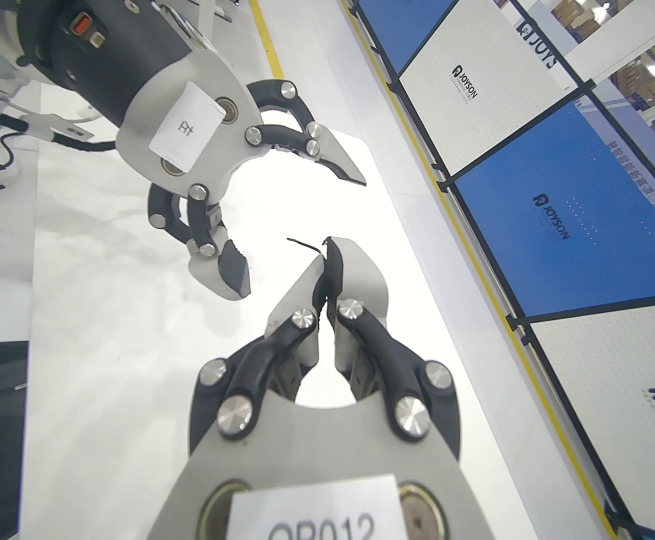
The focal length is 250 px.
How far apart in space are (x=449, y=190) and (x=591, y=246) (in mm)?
1085

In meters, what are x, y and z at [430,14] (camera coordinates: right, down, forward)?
(0.939, -2.331, 2.206)

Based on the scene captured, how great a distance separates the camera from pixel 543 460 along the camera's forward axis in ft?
4.96

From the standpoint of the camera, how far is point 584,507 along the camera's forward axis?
1515 millimetres

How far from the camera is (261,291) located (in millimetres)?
313

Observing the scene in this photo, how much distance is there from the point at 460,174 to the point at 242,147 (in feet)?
8.22

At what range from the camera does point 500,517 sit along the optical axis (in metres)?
0.38

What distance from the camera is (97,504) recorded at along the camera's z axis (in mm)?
171

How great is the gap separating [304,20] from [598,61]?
2331mm

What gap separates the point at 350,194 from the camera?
0.51m

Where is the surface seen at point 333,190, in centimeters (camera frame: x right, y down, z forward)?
(0.6, -13.9, 47.9)

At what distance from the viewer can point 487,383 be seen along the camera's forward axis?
5.089 feet

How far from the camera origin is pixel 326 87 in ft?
6.23

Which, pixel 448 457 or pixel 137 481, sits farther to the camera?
pixel 137 481

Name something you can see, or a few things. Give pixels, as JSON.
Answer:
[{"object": "thin black zip tie", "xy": [303, 244]}]

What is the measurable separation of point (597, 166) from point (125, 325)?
8.161ft

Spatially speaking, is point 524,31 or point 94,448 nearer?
point 94,448
